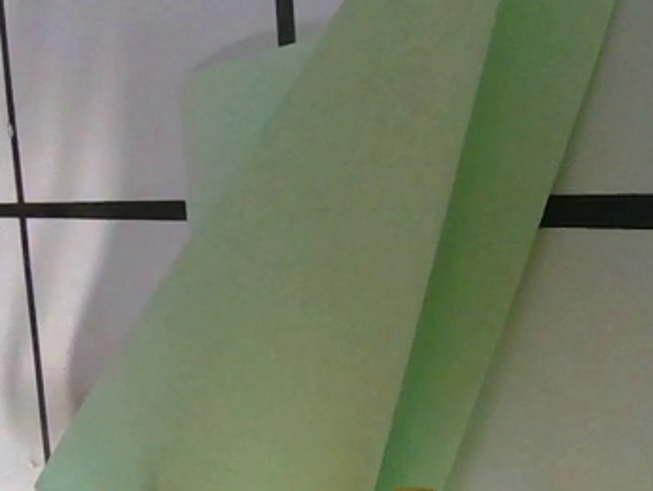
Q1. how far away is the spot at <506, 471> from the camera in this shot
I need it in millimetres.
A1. 102 mm

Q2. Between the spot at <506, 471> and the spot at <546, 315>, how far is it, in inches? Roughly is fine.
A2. 1 in

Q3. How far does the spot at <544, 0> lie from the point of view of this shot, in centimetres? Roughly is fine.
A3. 9 cm

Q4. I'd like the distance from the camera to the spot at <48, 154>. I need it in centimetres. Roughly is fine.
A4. 17 cm

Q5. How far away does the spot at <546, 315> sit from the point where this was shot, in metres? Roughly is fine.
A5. 0.10 m

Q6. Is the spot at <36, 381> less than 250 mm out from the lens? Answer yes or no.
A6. yes

